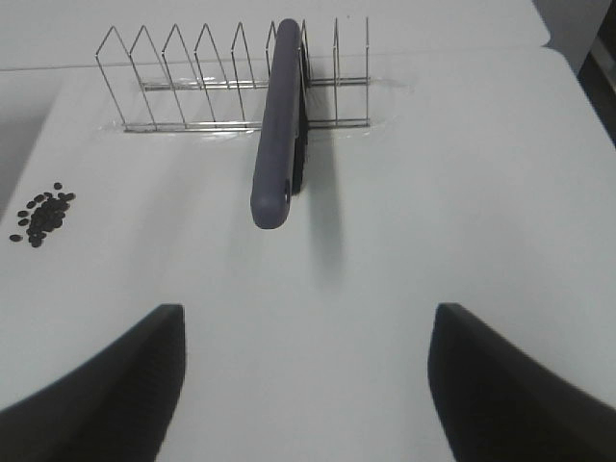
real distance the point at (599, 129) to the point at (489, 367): 55.2 cm
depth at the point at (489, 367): 9.0 cm
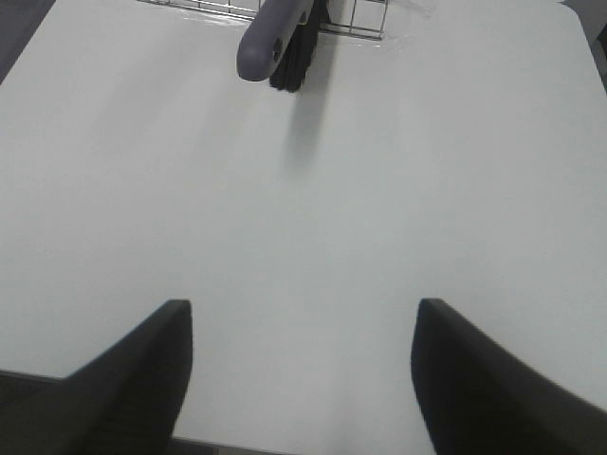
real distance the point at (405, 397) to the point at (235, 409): 11.8 cm
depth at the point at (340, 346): 35.1 cm
